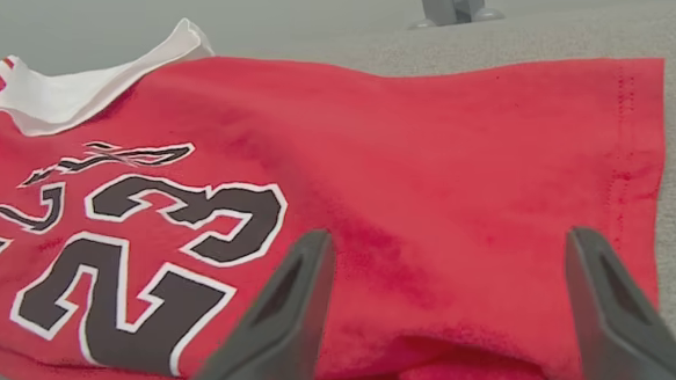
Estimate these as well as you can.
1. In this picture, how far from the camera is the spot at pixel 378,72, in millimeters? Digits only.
310
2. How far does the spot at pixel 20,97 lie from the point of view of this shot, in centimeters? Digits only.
34.0
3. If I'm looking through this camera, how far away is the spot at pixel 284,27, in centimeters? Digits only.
67.8
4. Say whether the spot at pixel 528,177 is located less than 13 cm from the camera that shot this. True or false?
false
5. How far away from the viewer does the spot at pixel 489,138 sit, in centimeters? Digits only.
21.7
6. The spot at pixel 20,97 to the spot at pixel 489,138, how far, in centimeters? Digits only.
26.1
